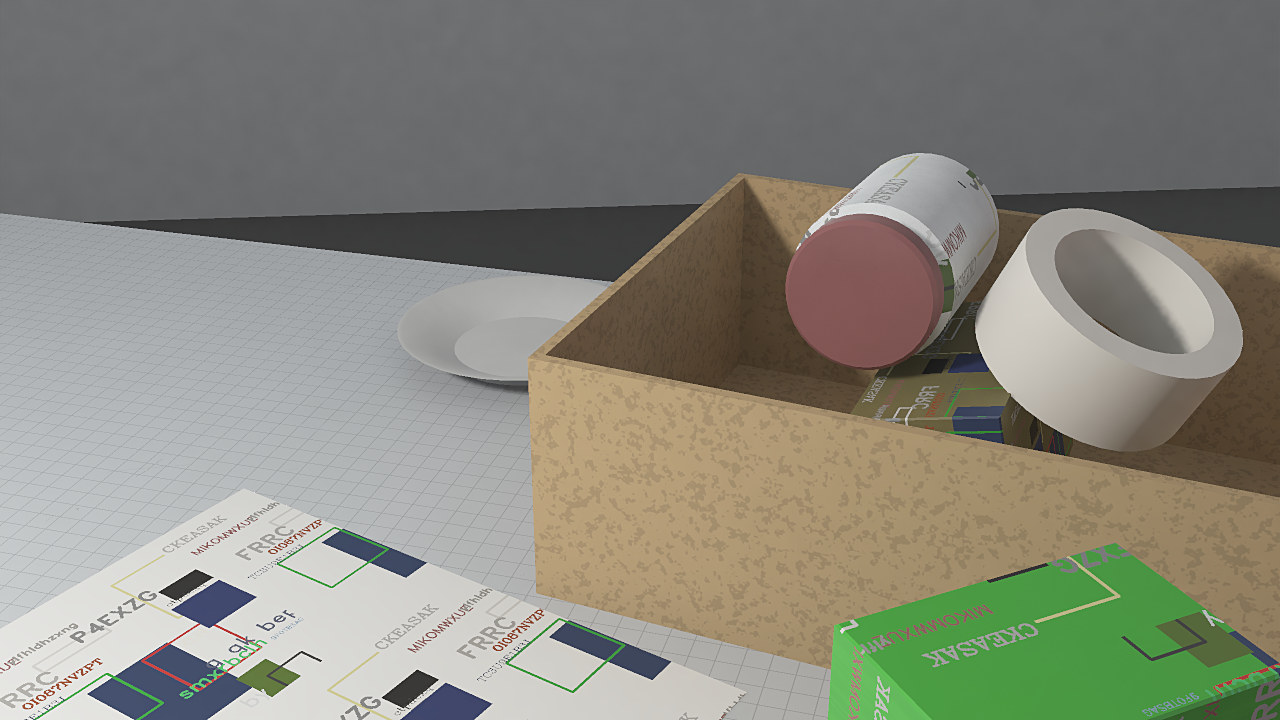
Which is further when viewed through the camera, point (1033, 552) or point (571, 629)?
point (571, 629)

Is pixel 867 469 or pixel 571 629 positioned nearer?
pixel 867 469

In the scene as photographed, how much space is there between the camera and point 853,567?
607 millimetres

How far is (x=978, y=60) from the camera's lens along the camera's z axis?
10.265 ft

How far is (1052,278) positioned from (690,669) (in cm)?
22.6

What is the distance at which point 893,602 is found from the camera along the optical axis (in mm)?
606

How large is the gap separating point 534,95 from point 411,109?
10.03 inches

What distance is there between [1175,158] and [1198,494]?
115.69 inches

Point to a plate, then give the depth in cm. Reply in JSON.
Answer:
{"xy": [492, 324], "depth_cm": 93.8}

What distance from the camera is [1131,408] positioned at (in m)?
0.625

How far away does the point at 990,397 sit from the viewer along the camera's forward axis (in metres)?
0.649

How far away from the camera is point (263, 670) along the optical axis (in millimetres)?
632

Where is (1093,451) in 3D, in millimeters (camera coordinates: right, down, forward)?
(242, 49, 795)

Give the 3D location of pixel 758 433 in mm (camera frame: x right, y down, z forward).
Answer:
(48, 30, 599)

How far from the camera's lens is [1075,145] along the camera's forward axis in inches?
127.21

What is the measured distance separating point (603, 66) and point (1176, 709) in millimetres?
2798

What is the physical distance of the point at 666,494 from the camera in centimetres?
63.0

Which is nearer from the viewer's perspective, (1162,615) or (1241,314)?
(1162,615)
